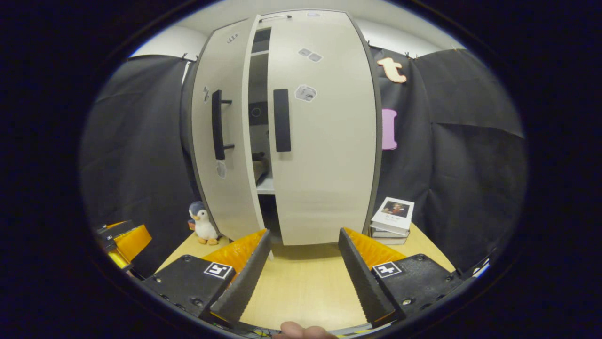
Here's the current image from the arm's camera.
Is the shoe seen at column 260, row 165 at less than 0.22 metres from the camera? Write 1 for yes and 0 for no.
0
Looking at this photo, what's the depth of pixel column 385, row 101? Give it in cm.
71.0 centimetres.
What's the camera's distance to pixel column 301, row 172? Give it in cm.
34.8 centimetres.
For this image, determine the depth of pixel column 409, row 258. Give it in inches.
2.5 inches.
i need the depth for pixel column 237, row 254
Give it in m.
0.091 metres.
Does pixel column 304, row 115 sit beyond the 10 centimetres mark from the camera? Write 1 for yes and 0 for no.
1
